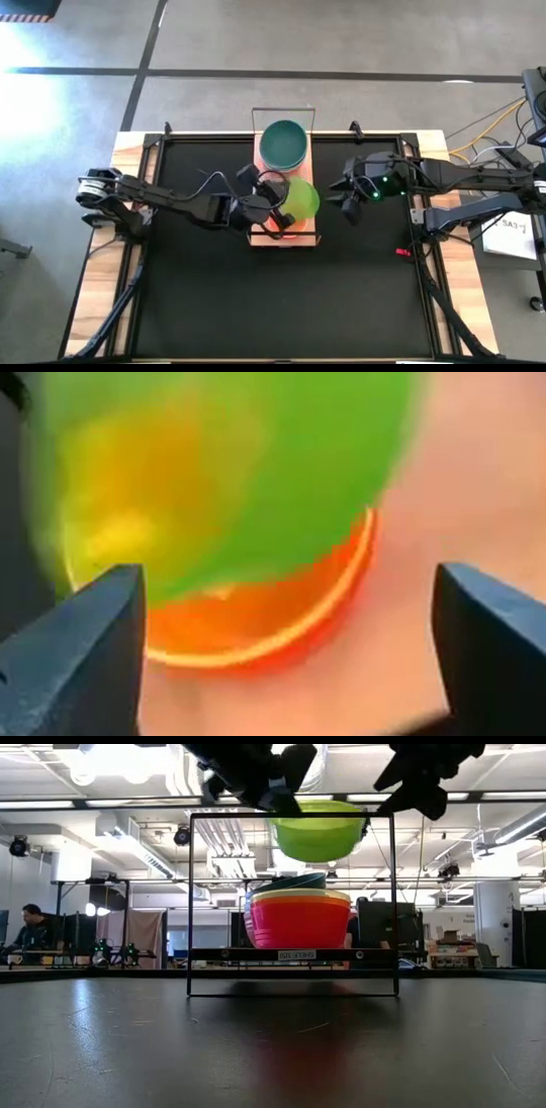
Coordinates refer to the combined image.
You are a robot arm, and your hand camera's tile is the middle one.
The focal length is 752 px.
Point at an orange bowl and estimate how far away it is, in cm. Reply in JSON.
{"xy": [264, 614], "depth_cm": 30.3}
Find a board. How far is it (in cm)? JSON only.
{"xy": [519, 504], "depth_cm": 31.1}
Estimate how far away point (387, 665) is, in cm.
29.4
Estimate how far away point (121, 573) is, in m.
0.100
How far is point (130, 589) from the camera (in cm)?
9.4
